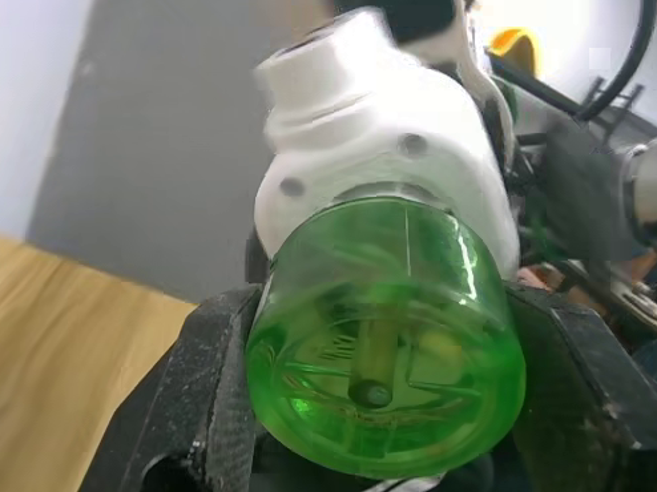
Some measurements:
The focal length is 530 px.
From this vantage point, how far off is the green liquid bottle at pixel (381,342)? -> 8.0 cm.
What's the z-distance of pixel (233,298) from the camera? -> 9.0 cm.
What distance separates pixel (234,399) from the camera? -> 7.4 cm.
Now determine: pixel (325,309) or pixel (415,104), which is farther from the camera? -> Pixel (415,104).
